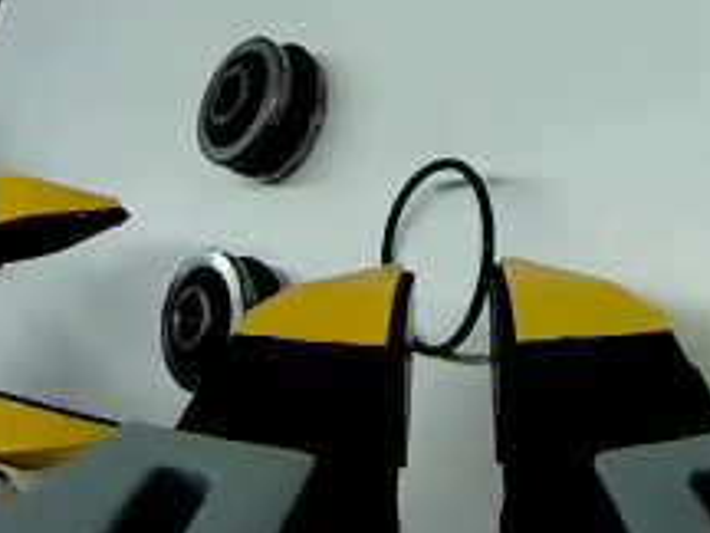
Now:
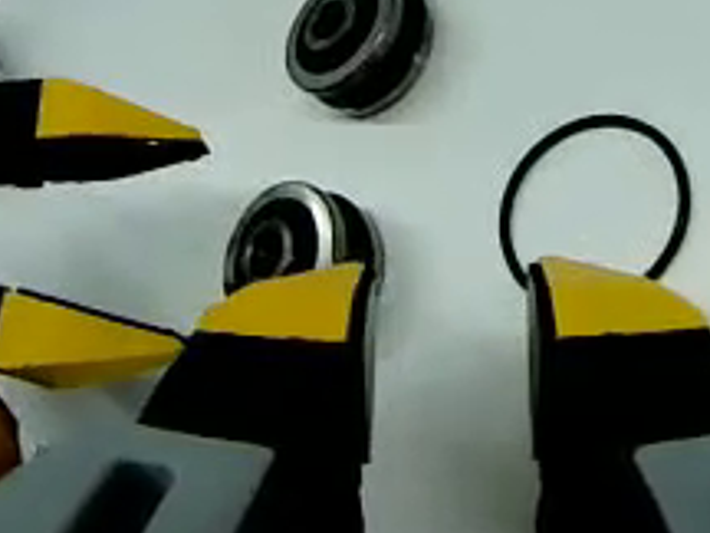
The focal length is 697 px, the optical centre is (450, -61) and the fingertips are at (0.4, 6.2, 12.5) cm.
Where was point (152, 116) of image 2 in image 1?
[82, 195]
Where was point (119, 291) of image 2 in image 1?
[72, 374]
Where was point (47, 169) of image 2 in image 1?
[6, 252]
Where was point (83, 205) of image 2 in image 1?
[42, 279]
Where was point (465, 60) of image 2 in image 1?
[355, 117]
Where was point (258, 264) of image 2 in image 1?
[185, 330]
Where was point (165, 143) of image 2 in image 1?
[94, 213]
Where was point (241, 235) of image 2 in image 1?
[170, 303]
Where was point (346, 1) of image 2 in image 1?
[241, 75]
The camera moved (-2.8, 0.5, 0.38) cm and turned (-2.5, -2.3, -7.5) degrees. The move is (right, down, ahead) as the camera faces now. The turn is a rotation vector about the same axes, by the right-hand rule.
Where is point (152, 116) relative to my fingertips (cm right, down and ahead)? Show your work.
In image 1: (82, 195)
Lens distortion: too large to triangulate
Depth ≈ 16.9 cm
Right of the camera ≈ -7.9 cm
Down from the camera ≈ 4.7 cm
From the fingertips = (right, down, depth) - fingertips = (-7.9, 4.7, 16.9) - (0.4, 6.2, 12.5) = (-8.3, -1.5, 4.4) cm
If I closed now, would that point be between the fingertips? no
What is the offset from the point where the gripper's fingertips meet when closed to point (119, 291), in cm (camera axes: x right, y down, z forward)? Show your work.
In image 1: (72, 374)
Lens distortion: too large to triangulate
Depth ≈ 21.5 cm
Right of the camera ≈ -12.3 cm
Down from the camera ≈ 13.1 cm
From the fingertips = (right, down, depth) - fingertips = (-12.3, 13.1, 21.5) - (0.4, 6.2, 12.5) = (-12.7, 6.9, 9.0) cm
If I closed now, would that point be between the fingertips? no
